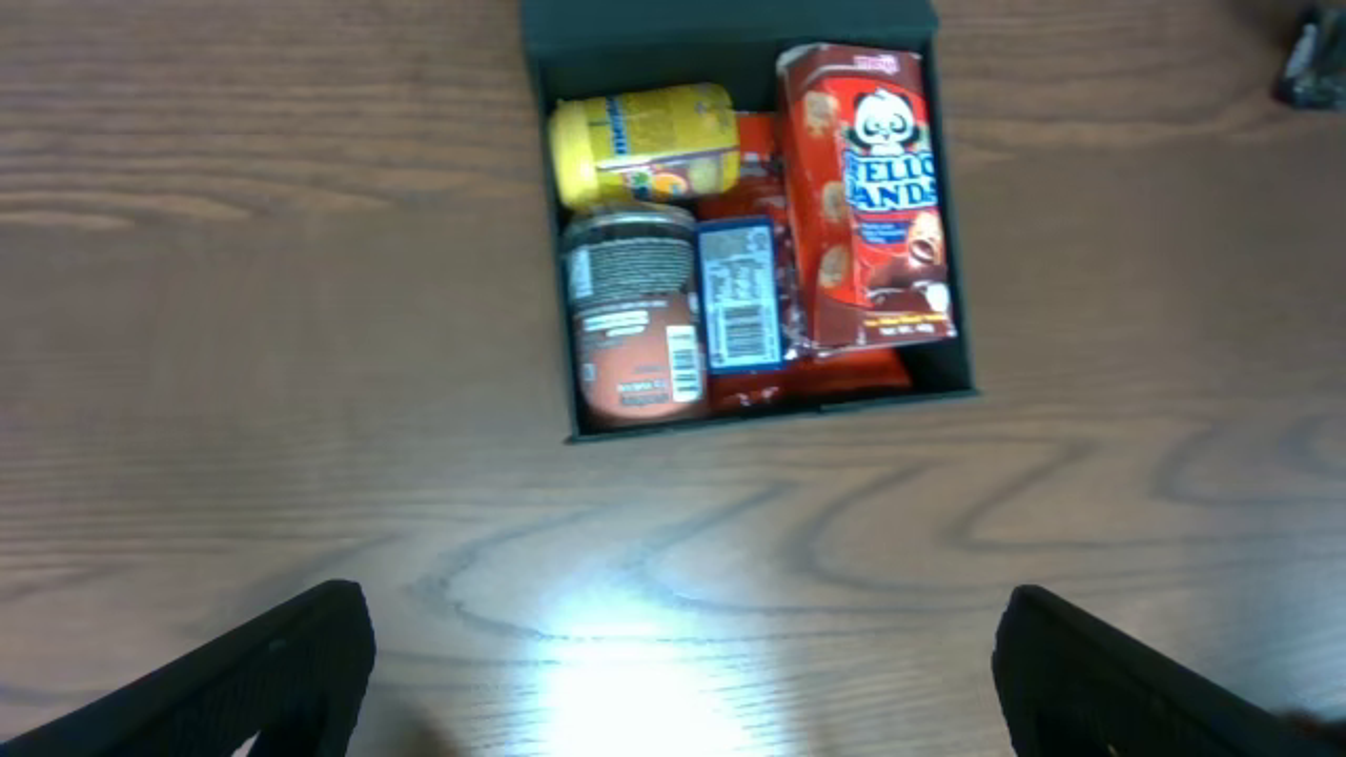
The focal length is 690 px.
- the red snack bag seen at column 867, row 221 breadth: 68 millimeters
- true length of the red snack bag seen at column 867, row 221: 139 millimeters
